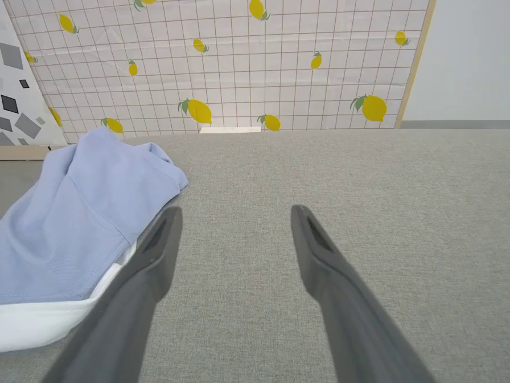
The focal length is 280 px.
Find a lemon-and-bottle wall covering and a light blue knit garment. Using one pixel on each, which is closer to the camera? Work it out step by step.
Lemon-and-bottle wall covering: pixel (153, 67), depth ≈ 90.1 cm
Light blue knit garment: pixel (85, 211), depth ≈ 26.1 cm
Compare the depths: 26.1 < 90.1
Closer to the camera: light blue knit garment
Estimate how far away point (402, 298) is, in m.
0.22
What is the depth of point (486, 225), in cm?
26.4
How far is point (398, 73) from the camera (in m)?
0.84
